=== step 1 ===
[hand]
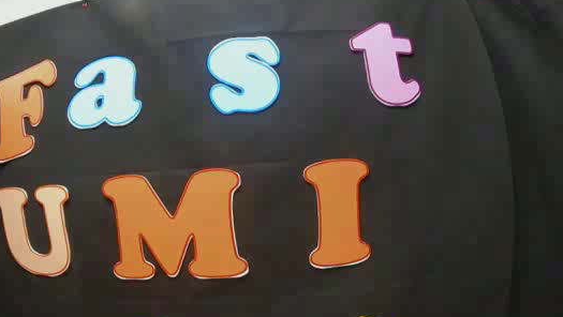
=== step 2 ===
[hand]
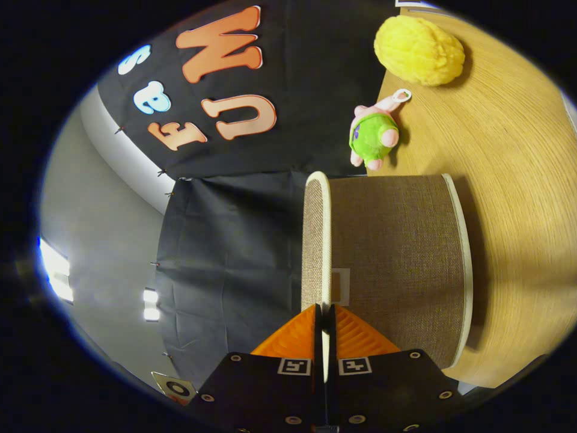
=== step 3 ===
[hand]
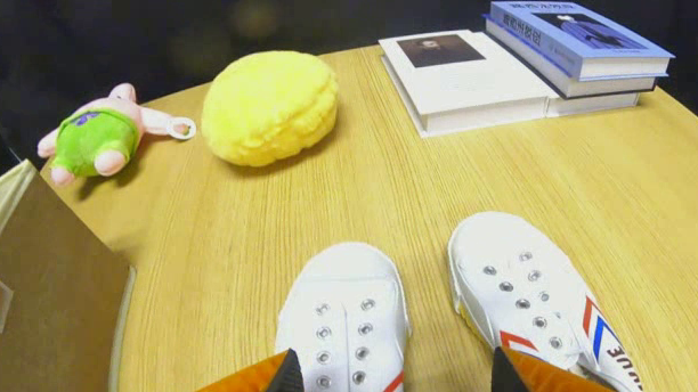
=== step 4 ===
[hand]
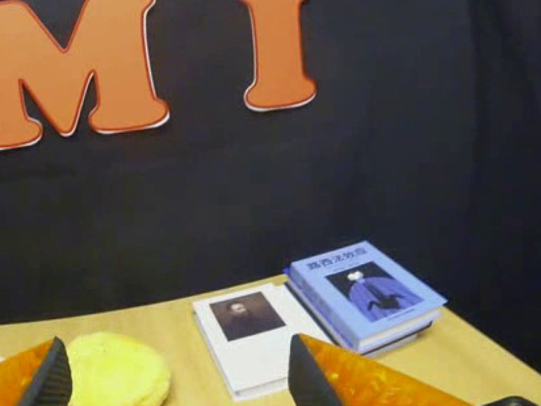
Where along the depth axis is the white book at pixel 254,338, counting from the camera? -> 65.6 cm
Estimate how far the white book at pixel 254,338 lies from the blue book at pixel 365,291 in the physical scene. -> 19.3 cm
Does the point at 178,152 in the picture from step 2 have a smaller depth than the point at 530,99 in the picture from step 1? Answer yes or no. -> no
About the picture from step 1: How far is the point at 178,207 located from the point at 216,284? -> 23.8 cm
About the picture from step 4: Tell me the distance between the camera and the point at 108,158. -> 75.7 cm
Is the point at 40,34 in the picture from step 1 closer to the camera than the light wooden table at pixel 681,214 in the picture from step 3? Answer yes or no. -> no
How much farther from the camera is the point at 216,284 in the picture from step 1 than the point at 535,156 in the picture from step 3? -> 44.2 cm
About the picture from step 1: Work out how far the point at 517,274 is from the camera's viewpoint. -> 80.4 cm
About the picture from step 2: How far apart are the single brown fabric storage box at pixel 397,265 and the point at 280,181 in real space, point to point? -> 102.7 cm
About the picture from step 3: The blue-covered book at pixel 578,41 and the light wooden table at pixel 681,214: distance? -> 26.3 cm
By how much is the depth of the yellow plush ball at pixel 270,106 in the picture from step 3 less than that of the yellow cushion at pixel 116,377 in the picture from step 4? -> 12.5 cm
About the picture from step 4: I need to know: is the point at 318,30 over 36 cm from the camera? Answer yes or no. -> yes
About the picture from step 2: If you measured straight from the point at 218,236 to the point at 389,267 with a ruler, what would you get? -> 105.0 cm
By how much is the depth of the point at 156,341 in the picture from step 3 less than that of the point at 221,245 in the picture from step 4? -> 62.6 cm
